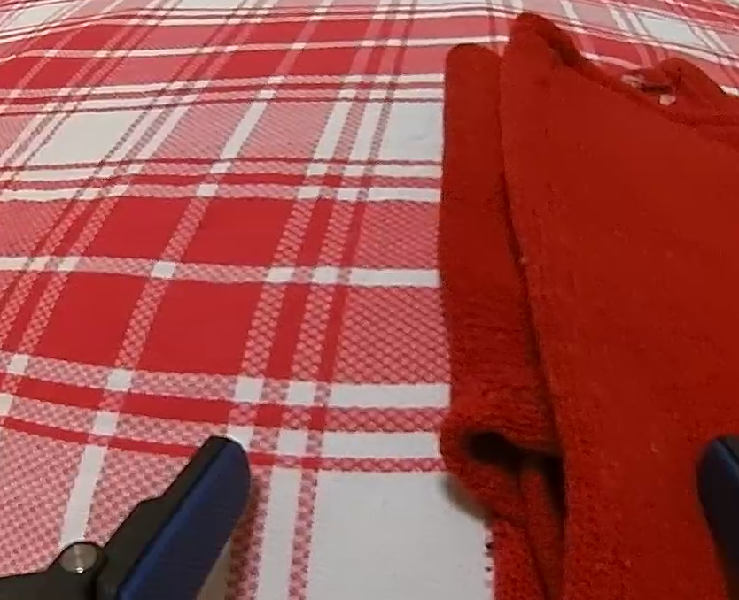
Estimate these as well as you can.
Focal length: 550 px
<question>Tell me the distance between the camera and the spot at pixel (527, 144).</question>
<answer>roughly 0.154 meters</answer>
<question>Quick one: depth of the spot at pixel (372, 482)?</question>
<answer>roughly 0.119 meters</answer>
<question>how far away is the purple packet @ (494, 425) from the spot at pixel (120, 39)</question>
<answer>purple packet not found</answer>
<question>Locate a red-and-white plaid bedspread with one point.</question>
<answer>(130, 231)</answer>
